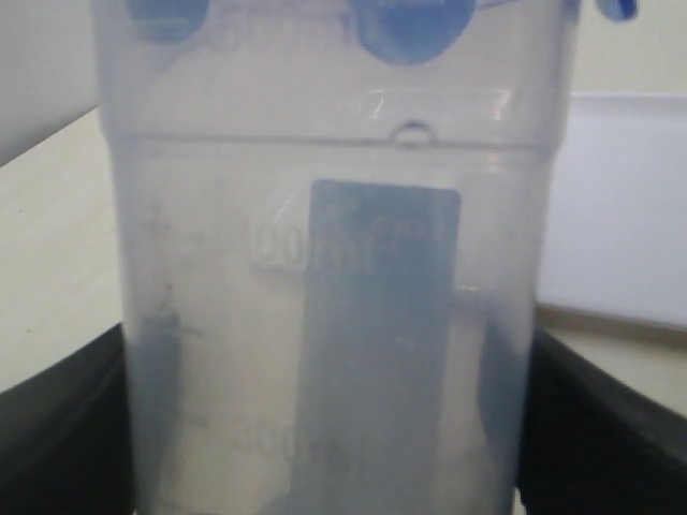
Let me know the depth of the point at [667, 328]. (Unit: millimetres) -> Roughly 198 mm.
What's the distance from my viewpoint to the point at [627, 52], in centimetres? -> Roughly 39.4 cm.
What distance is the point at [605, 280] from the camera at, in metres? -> Roughly 0.218 m.
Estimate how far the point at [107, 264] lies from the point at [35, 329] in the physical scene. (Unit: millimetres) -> Roughly 48 mm.
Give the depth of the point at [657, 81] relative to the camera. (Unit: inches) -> Roughly 13.8 in.
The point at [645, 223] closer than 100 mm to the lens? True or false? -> False.
